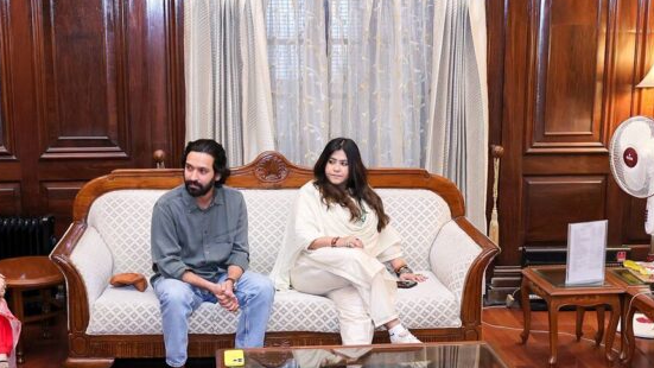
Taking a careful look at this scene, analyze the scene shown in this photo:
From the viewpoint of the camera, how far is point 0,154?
5.36 m

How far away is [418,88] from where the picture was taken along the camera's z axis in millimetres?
5396

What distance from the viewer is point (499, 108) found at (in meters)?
5.54

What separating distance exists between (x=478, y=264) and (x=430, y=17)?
5.67 ft

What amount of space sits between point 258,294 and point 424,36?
78.5 inches

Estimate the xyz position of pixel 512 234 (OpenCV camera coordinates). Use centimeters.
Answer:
(111, 30, 565)

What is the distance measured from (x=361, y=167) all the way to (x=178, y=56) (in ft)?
4.79

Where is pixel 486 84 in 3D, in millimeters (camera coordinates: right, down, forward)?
(896, -556, 5352)

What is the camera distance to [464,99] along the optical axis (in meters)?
5.38

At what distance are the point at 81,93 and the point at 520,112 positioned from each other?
2.51 metres

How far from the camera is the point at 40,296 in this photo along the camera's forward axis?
16.8ft

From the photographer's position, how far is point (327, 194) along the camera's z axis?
177 inches

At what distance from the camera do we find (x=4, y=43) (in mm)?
5283

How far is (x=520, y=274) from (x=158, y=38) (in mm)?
2521

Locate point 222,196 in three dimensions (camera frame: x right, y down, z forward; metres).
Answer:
(-0.48, 0.06, 4.34)

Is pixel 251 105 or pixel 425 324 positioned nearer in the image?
pixel 425 324

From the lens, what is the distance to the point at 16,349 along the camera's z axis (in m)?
4.47

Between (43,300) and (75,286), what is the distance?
1.00 m

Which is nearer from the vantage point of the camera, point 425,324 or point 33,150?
point 425,324

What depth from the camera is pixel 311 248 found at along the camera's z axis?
4324 millimetres

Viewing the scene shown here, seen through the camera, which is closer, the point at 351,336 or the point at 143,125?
the point at 351,336
